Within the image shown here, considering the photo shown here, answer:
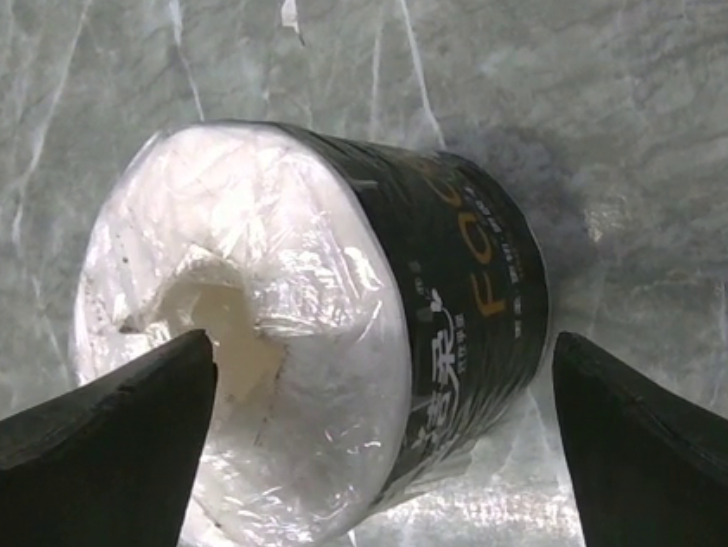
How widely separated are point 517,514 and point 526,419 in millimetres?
34

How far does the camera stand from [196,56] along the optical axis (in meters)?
0.286

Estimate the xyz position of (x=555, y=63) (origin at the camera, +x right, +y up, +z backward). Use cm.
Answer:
(6.1, 6.7, -21.2)

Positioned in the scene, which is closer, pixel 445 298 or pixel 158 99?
pixel 445 298

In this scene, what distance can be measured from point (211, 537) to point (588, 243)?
0.138m

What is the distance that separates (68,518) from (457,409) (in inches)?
3.62

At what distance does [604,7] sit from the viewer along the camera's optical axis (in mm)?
204

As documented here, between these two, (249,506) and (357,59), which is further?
(357,59)

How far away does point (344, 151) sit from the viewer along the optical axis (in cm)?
15.0

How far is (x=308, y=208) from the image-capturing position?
0.453ft

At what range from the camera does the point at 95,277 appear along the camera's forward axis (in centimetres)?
17.2

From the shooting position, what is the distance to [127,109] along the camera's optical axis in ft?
1.010

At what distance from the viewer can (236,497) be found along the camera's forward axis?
156 mm

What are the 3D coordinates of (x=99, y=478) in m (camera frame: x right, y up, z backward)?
(-0.037, -0.029, -0.098)

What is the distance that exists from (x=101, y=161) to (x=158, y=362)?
221 millimetres

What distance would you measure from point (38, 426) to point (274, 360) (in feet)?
0.187

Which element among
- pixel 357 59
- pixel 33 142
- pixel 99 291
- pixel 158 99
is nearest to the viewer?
pixel 99 291

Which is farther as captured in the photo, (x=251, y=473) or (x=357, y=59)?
(x=357, y=59)

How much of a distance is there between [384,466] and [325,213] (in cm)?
5.2

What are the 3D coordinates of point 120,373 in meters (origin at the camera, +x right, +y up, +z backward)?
(-0.042, -0.017, -0.119)

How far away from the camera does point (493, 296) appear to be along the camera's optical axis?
0.173 metres

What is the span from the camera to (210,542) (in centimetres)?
16.0

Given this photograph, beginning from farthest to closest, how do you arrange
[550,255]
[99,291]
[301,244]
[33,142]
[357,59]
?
[33,142]
[357,59]
[550,255]
[99,291]
[301,244]
